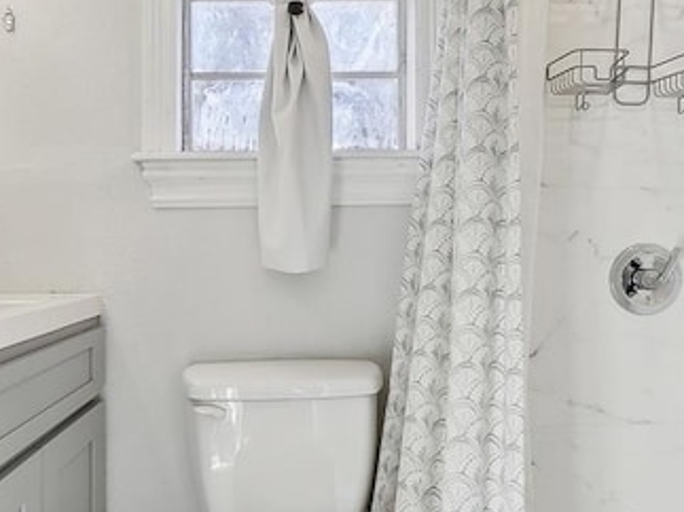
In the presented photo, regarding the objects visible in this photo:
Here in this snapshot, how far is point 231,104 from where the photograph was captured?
5.97 feet

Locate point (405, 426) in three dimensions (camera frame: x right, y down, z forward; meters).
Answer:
(0.13, 0.36, 1.50)

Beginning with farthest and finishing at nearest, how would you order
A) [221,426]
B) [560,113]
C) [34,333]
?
[560,113]
[221,426]
[34,333]

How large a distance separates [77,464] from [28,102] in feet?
2.93

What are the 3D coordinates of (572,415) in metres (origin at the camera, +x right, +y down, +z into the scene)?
(0.57, 0.40, 1.82)

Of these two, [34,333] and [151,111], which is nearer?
[34,333]

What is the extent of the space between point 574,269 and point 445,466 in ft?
2.19

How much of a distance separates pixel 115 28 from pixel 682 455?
5.90 ft

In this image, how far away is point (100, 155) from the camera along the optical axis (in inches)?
67.4

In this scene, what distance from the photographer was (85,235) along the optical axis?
171cm

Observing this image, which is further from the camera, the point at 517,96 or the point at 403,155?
the point at 403,155

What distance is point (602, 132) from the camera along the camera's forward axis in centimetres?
179

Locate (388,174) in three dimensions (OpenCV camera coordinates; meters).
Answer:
(0.11, -0.20, 1.74)

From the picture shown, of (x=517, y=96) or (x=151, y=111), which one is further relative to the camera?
(x=151, y=111)

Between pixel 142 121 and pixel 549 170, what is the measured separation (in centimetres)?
103

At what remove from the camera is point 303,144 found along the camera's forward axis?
165 cm

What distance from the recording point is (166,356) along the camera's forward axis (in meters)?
1.73

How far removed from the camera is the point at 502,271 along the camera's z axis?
1.41m

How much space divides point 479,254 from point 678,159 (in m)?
0.74

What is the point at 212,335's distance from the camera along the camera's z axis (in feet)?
5.71

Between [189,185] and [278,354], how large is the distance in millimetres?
480

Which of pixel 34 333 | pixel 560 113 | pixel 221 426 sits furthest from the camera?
pixel 560 113

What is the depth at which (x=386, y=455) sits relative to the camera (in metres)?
1.59
